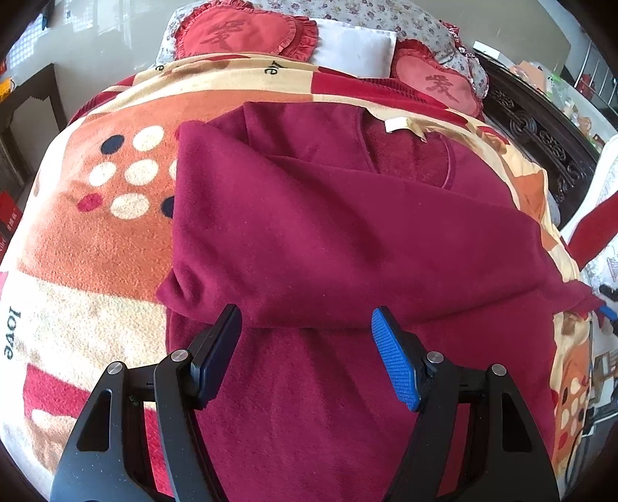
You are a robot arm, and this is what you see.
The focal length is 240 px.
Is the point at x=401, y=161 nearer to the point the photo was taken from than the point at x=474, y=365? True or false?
False
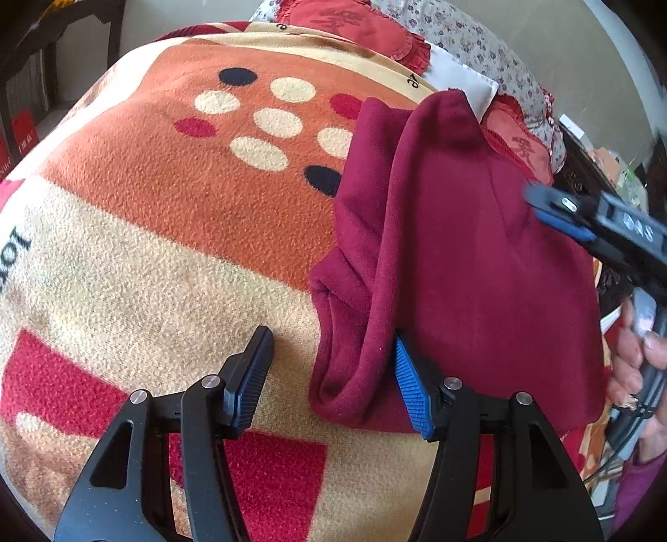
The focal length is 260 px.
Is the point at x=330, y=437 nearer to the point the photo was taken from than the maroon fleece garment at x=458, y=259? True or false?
True
